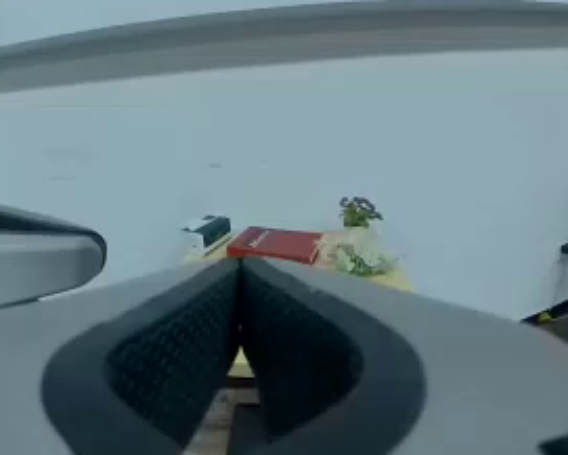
Need depth of point (428, 248) from the camera. Roughly is fine.
1.23 metres
What is the distance between the camera and point (365, 24)? Roughly is fine.
0.93 metres
From point (441, 55), how far is point (365, 24)? Roughly is fine.
0.31 metres
